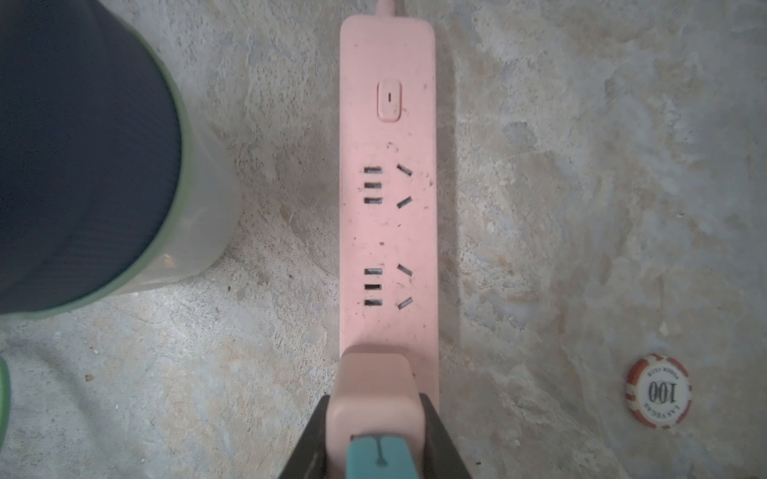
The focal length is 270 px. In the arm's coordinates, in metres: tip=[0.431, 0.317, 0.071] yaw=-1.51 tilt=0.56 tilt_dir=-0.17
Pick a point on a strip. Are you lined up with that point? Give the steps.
Strip: pixel (387, 231)
Spot straight below the gripper: (373, 407)
Offset right in the picture ≈ 0.010 m
Offset up in the picture ≈ 0.062 m
Picture right, in the arm's axes = (cos(yaw), sin(yaw)) = (cos(-1.51), sin(-1.51)) = (0.061, -0.998)
Picture up, in the arm's axes = (-sin(yaw), cos(yaw)) = (0.998, 0.061)
Move = offset right × picture right + offset up × picture up = 0.010 × (0.061, -0.998) + 0.062 × (0.998, 0.061) = (0.062, -0.006) m
Goal = tip + move = (0.431, 0.317) + (0.062, -0.006) = (0.493, 0.311) m
Distance to move = √(0.062² + (-0.006)²) = 0.062 m
Lined up (within 0.02 m)? 0.062 ≥ 0.02, so no
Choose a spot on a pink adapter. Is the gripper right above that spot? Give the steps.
Pink adapter: pixel (373, 385)
Spot straight below the gripper: (373, 407)
Offset right in the picture ≈ -0.002 m
Offset up in the picture ≈ 0.013 m
Picture right, in the arm's axes = (cos(yaw), sin(yaw)) = (cos(-1.51), sin(-1.51)) = (0.061, -0.998)
Picture up, in the arm's axes = (-sin(yaw), cos(yaw)) = (0.998, 0.061)
Move = offset right × picture right + offset up × picture up = -0.002 × (0.061, -0.998) + 0.013 × (0.998, 0.061) = (0.013, 0.003) m
Goal = tip + move = (0.431, 0.317) + (0.013, 0.003) = (0.444, 0.320) m
Distance to move = √(0.013² + 0.003²) = 0.013 m
Lined up (within 0.02 m)? 0.013 < 0.02, so yes
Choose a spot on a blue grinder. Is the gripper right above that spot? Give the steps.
Blue grinder: pixel (83, 158)
Spot straight below the gripper: (373, 407)
Offset right in the picture ≈ -0.065 m
Offset up in the picture ≈ 0.065 m
Picture right, in the arm's axes = (cos(yaw), sin(yaw)) = (cos(-1.51), sin(-1.51)) = (0.061, -0.998)
Picture up, in the arm's axes = (-sin(yaw), cos(yaw)) = (0.998, 0.061)
Move = offset right × picture right + offset up × picture up = -0.065 × (0.061, -0.998) + 0.065 × (0.998, 0.061) = (0.061, 0.069) m
Goal = tip + move = (0.431, 0.317) + (0.061, 0.069) = (0.492, 0.386) m
Distance to move = √(0.061² + 0.069²) = 0.092 m
Lined up (within 0.02 m)? 0.092 ≥ 0.02, so no
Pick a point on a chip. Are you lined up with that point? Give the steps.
Chip: pixel (658, 391)
Spot straight below the gripper: (373, 407)
Offset right in the picture ≈ 0.179 m
Offset up in the picture ≈ -0.020 m (measured in the arm's xy plane; from this camera angle, the point appears above the landing spot)
Picture right, in the arm's axes = (cos(yaw), sin(yaw)) = (cos(-1.51), sin(-1.51)) = (0.061, -0.998)
Picture up, in the arm's axes = (-sin(yaw), cos(yaw)) = (0.998, 0.061)
Move = offset right × picture right + offset up × picture up = 0.179 × (0.061, -0.998) + (-0.020) × (0.998, 0.061) = (-0.009, -0.180) m
Goal = tip + move = (0.431, 0.317) + (-0.009, -0.180) = (0.422, 0.137) m
Distance to move = √((-0.009)² + (-0.180)²) = 0.180 m
Lined up (within 0.02 m)? 0.180 ≥ 0.02, so no
